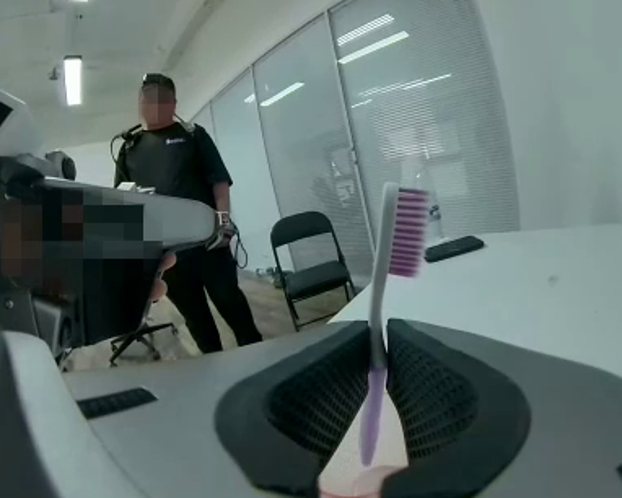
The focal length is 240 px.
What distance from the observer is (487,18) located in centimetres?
74.5

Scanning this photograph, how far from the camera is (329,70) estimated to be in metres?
1.642

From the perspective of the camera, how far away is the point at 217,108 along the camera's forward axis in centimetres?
290.6

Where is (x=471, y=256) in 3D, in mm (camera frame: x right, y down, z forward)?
(364, 31, 490)

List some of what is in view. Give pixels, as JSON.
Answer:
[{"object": "upright toothbrush", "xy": [406, 230]}]

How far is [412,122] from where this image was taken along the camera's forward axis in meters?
1.368

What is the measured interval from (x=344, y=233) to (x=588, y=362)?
198.4cm

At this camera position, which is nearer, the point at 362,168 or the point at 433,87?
the point at 433,87

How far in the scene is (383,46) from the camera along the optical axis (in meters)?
1.276

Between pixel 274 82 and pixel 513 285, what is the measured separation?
253.1 cm

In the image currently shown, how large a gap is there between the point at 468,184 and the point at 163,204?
1590 millimetres

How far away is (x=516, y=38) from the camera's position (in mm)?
688

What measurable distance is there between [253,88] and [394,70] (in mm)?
1648

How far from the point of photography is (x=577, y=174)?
75.0 centimetres

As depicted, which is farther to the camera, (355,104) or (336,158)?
(336,158)

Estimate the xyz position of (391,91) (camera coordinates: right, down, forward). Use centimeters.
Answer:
(50.5, -106.4, 137.7)

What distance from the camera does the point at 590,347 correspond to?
17.2 centimetres

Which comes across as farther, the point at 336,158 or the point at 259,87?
the point at 259,87
